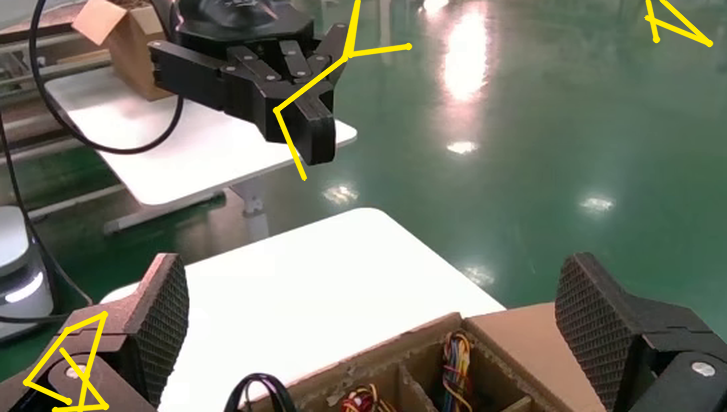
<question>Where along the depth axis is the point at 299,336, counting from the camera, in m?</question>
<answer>0.86 m or so.</answer>
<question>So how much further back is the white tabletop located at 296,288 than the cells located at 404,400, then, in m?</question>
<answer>0.49 m.</answer>
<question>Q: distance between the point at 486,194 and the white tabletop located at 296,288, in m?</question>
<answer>Roughly 1.53 m in a straight line.</answer>
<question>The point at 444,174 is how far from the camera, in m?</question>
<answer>The point at 444,174 sits about 2.52 m away.</answer>
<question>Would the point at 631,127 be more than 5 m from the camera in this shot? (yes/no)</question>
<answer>No</answer>
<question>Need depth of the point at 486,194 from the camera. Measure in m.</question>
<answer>It's roughly 2.36 m from the lens.</answer>
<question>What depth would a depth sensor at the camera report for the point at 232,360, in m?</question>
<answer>The depth is 0.82 m.</answer>
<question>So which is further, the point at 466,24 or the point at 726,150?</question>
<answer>The point at 466,24 is farther.</answer>
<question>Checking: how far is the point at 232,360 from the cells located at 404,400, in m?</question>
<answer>Looks like 0.42 m.</answer>
